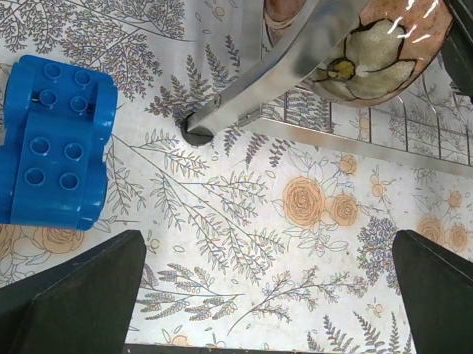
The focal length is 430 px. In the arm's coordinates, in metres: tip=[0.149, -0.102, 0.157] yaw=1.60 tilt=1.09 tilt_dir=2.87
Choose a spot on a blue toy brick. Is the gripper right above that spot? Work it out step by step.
Blue toy brick: pixel (49, 170)
Going straight down, the gripper lands at: (156, 237)
Error right in the picture ~ -0.066 m
Error up in the picture ~ 0.033 m
Picture right, in the arm's axes = (cos(yaw), sin(yaw)) = (cos(1.60), sin(1.60)) = (-0.029, 1.000)
Picture up, in the arm's axes = (-sin(yaw), cos(yaw)) = (-1.000, -0.029)
Move = error right * picture right + error up * picture up = -0.066 * (-0.029, 1.000) + 0.033 * (-1.000, -0.029) = (-0.031, -0.067) m
New position = tip + move = (0.149, -0.102) + (-0.031, -0.067) = (0.118, -0.169) m
Distance to move = sqrt((-0.031)**2 + (-0.067)**2) = 0.074 m
Lined up (within 0.02 m)? 0.074 >= 0.02, so no
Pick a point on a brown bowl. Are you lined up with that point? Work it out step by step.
Brown bowl: pixel (376, 61)
Going straight down, the gripper lands at: (156, 237)
Error right in the picture ~ 0.077 m
Error up in the picture ~ 0.091 m
Picture right, in the arm's axes = (cos(yaw), sin(yaw)) = (cos(1.60), sin(1.60)) = (-0.029, 1.000)
Picture up, in the arm's axes = (-sin(yaw), cos(yaw)) = (-1.000, -0.029)
Move = error right * picture right + error up * picture up = 0.077 * (-0.029, 1.000) + 0.091 * (-1.000, -0.029) = (-0.093, 0.074) m
New position = tip + move = (0.149, -0.102) + (-0.093, 0.074) = (0.056, -0.028) m
Distance to move = sqrt((-0.093)**2 + 0.074**2) = 0.119 m
Lined up (within 0.02 m)? 0.119 >= 0.02, so no
